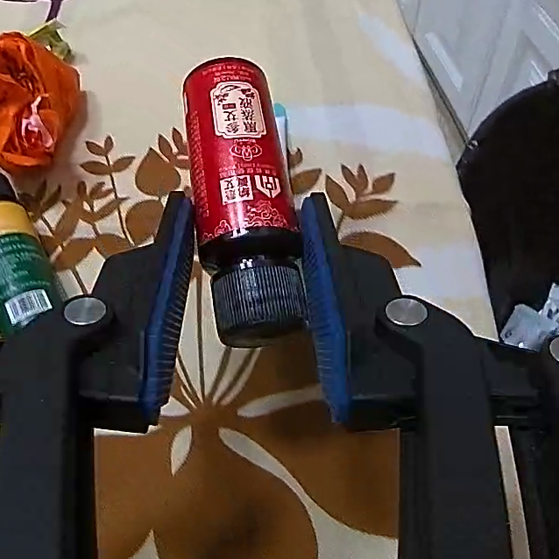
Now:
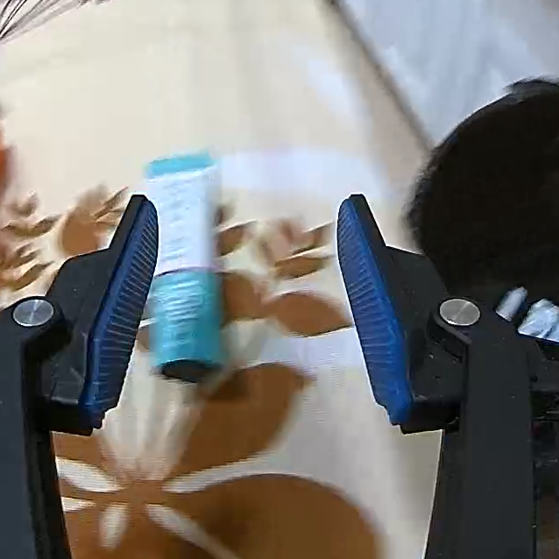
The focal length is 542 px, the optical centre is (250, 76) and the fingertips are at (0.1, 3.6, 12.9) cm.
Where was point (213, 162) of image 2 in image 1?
[284, 113]
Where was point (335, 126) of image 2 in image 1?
[401, 88]
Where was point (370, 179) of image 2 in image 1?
[434, 136]
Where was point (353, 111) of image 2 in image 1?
[417, 77]
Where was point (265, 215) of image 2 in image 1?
[334, 163]
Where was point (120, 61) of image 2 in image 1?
[194, 17]
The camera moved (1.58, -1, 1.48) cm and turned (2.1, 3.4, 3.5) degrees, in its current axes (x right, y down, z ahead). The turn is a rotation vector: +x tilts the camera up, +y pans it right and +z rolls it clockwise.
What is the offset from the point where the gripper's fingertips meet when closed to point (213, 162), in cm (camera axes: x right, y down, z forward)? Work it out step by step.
Match in image 1: (284, 113)
Lens distortion: small
Corrected for the turn = (284, 113) rotated by (-2.1, -3.4, -3.5) degrees = (255, 132)
Shift in x = 255 - 213 = 42 px
Pixels from centre = 255 - 250 = 5 px
Depth = (focal length · move right - pixels from centre · move ahead) / shift = (542 · 1.58 - 5 · 1.48) / 42 = (856.36 - 7.4) / 42 = 848.96 / 42 = 20.2 cm
Right of the camera = (x - centre x) · depth / focal length = (213 - 250) · 20.2 / 542 = -1.4 cm
Down from the camera = (y - centre y) · depth / focal length = (162 - 76) · 20.2 / 542 = 3.2 cm
From the fingertips = (right, down, depth) - fingertips = (-1.4, 3.2, 20.2) - (0.1, 3.6, 12.9) = (-1.5, -0.4, 7.3) cm
Between the fingers? no
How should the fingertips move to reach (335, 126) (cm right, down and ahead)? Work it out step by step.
Match in image 1: (401, 88)
Lens distortion: too large to triangulate
Depth by eye ≈ 20.7 cm
Right of the camera = (x - centre x) · depth / focal length = (335 - 250) · 20.7 / 542 = 3.2 cm
Down from the camera = (y - centre y) · depth / focal length = (126 - 76) · 20.7 / 542 = 1.9 cm
From the fingertips = (right, down, depth) - fingertips = (3.2, 1.9, 20.7) - (0.1, 3.6, 12.9) = (3.1, -1.7, 7.8) cm
Between the fingers? no
